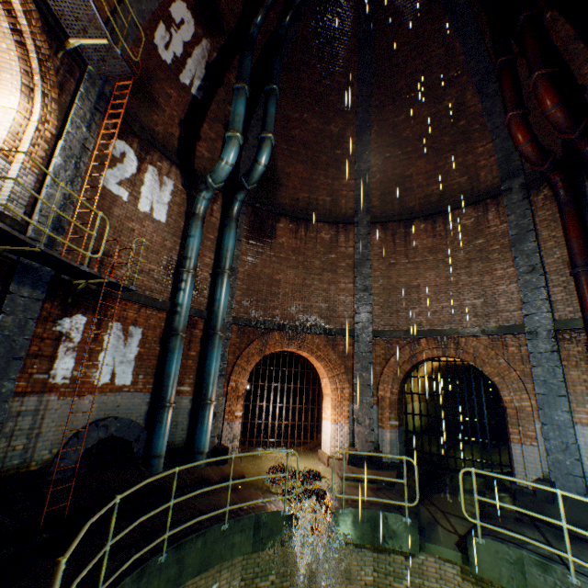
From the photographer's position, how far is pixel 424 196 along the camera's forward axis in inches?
487

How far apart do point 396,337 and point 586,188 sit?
7082mm

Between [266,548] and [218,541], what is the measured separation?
1.26 meters

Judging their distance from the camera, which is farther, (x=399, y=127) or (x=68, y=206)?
(x=399, y=127)

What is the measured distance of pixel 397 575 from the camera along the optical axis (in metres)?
6.71

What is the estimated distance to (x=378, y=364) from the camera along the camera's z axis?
11.1m

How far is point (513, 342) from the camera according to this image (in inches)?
364

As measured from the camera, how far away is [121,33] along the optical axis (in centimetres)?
793

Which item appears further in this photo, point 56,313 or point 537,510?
point 537,510

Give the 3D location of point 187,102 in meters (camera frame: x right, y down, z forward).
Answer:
(-3.77, -6.80, 10.44)

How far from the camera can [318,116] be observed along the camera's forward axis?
1309 cm

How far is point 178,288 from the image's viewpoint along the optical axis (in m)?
9.22

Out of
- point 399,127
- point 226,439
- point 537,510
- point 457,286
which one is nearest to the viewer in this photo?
point 537,510

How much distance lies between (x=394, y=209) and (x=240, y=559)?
1266 centimetres

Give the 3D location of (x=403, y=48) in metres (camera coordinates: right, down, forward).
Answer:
(4.40, -9.84, 11.77)

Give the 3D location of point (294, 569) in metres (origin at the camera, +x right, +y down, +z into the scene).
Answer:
(0.01, 6.31, 6.74)

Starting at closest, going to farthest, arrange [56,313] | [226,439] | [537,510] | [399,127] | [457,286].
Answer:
[56,313]
[537,510]
[226,439]
[457,286]
[399,127]

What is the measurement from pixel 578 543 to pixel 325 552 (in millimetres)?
5220

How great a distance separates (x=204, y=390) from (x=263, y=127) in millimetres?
8879

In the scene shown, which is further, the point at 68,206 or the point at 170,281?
the point at 170,281

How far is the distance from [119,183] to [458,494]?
13.6 meters

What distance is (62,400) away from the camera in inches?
261

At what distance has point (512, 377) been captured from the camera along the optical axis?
8.92m
